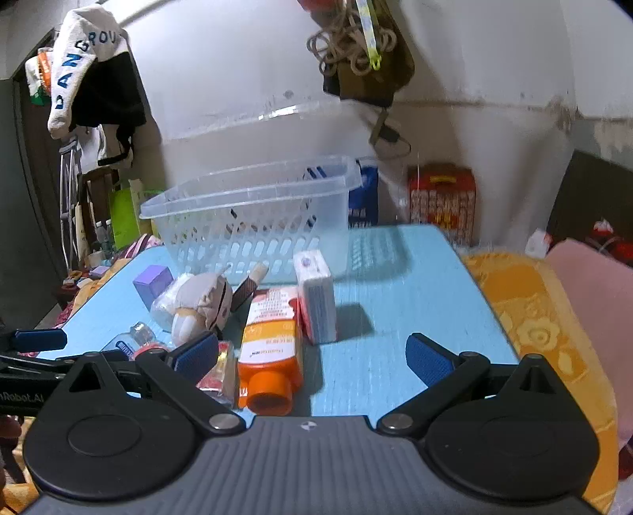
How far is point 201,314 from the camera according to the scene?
252 mm

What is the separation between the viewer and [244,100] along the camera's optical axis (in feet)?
3.273

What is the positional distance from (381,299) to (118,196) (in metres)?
1.219

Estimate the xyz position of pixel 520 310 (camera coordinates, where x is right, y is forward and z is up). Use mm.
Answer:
(472, 550, -102)

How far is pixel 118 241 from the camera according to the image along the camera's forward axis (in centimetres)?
110.1

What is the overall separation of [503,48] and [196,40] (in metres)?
1.212

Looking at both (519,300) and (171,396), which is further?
(519,300)

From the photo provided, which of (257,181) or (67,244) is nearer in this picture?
(257,181)

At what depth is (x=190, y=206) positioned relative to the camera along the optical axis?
12.15 inches

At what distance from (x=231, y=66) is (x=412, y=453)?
1.255m

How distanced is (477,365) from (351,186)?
9.61 inches

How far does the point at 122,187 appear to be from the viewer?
1178 mm

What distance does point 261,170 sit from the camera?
1.523ft

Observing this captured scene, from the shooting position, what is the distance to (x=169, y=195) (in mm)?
403

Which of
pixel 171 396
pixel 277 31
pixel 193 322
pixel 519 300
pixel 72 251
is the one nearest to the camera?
pixel 171 396

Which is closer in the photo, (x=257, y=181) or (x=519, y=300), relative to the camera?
(x=257, y=181)

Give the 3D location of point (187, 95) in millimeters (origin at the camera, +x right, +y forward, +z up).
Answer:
(-536, 1010, 719)

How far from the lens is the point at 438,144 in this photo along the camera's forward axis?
0.945 m

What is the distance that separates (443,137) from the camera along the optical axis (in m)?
0.930

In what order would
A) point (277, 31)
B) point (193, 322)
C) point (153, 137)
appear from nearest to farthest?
1. point (193, 322)
2. point (277, 31)
3. point (153, 137)

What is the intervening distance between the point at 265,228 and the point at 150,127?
1195 millimetres

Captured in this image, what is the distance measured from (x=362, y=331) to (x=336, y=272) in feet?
0.345

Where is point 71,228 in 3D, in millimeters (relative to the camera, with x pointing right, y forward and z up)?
(-1400, 1259, 217)
